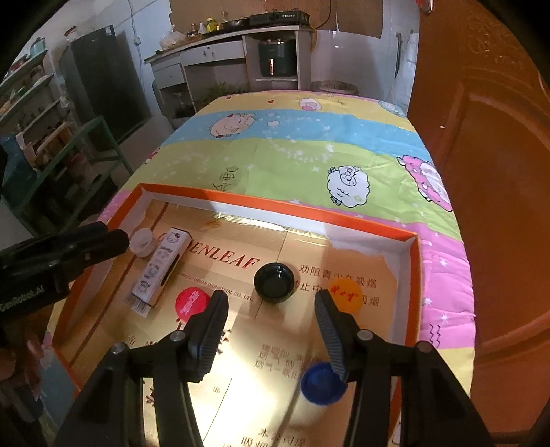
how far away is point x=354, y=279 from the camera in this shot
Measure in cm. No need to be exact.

16

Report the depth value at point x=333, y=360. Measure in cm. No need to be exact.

8

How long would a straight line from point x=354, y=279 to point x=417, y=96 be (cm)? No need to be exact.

58

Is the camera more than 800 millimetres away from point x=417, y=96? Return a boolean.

False

